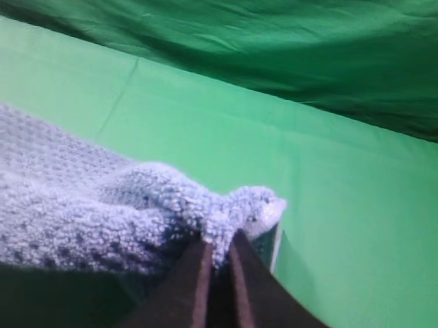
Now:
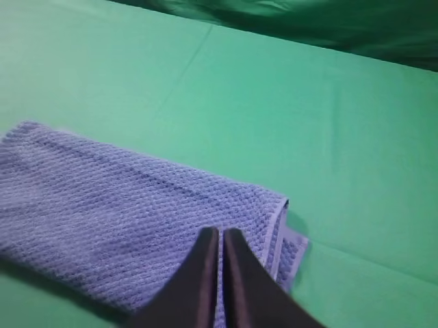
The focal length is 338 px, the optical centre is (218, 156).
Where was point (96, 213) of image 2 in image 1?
out of view
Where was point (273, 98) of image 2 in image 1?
[217, 178]
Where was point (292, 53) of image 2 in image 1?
[242, 107]
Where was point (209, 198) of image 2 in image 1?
out of view
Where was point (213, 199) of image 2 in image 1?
out of view
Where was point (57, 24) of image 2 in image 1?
out of view
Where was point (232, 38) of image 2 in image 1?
[165, 81]
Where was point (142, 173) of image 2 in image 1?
out of view
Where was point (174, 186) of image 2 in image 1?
out of view
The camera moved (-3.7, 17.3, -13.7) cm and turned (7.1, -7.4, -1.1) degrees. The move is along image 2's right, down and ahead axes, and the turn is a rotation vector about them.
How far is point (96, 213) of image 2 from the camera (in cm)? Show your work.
Same point in image 1: out of view, so can't triangulate
Depth: about 41.8 cm
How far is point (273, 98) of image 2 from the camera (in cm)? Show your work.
Same point in image 1: (217, 178)
Lens distortion: small
Without the rotation = (217, 178) rotated by (-7.1, 7.4, 1.1) degrees = (260, 221)
Disparity in y = 221 - 98 = 123 px
Pixels from centre = 221 - 156 = 65 px
Depth = (focal length * move down - pixels from centre * move ahead) / disparity = (338 * 17.3 - 65 * (-13.7)) / 123 = (5847.4 - (-890.5)) / 123 = 6737.9 / 123 = 54.8 cm
